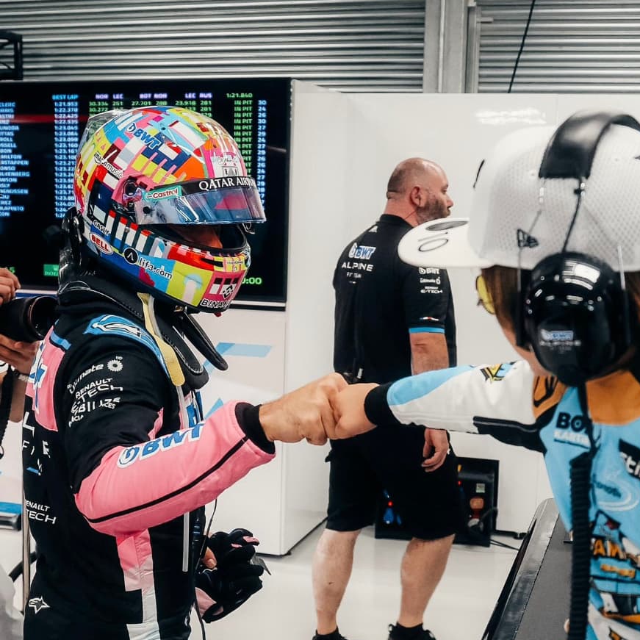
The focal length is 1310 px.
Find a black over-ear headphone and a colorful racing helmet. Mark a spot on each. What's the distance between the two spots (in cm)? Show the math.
Black over-ear headphone: pixel (574, 282), depth: about 113.2 cm
Colorful racing helmet: pixel (167, 204), depth: about 157.7 cm
Difference across the image: about 44.7 cm
Depth difference = 157.7 - 113.2 = 44.5 cm
Distance = sqrt(difference across the image^2 + depth difference^2) = sqrt(44.7^2 + 44.5^2) = 63.1 cm
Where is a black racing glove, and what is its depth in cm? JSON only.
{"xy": [228, 574], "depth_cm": 173.4}
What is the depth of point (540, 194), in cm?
115.1
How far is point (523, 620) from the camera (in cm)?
167.6
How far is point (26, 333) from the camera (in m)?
1.787
